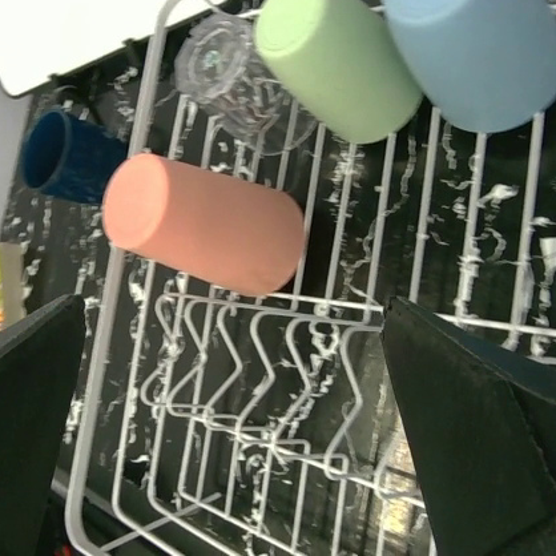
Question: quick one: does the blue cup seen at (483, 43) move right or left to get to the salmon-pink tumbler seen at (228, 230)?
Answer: left

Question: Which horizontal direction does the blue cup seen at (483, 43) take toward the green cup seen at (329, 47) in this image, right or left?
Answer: left

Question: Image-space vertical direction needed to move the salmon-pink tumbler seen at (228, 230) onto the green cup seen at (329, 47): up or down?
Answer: up

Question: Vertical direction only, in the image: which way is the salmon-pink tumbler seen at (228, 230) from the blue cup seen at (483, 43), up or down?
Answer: down

